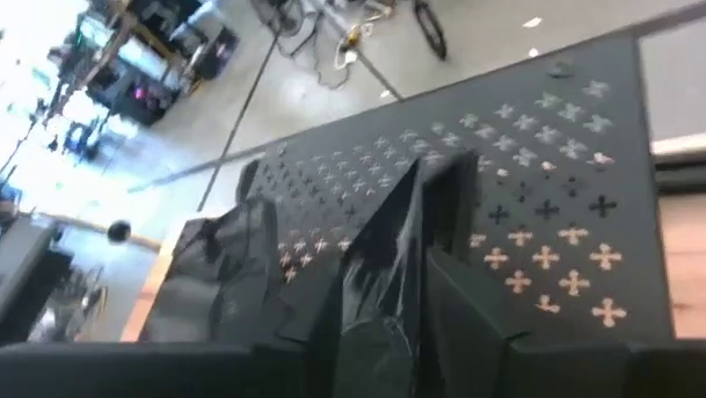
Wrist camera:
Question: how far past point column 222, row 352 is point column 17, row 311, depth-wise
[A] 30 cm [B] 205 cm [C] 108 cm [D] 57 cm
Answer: D

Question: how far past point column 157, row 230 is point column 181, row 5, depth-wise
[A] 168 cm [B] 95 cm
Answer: B

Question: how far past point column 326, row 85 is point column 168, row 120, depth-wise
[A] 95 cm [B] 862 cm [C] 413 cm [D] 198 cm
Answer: D

